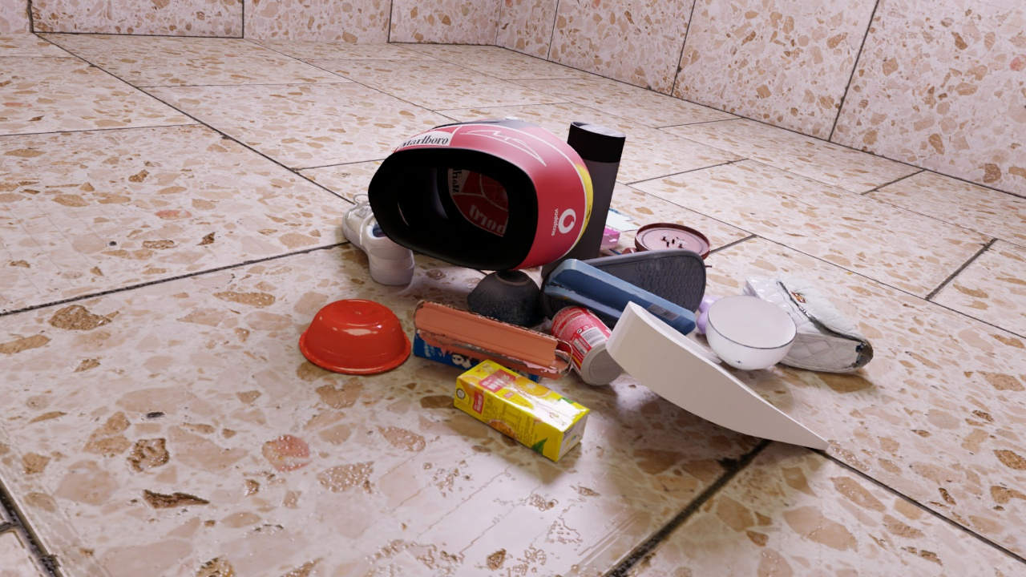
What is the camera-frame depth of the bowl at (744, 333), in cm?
97.2
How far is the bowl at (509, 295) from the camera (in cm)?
100.6
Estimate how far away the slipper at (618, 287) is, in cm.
104.0
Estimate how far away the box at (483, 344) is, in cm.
83.0
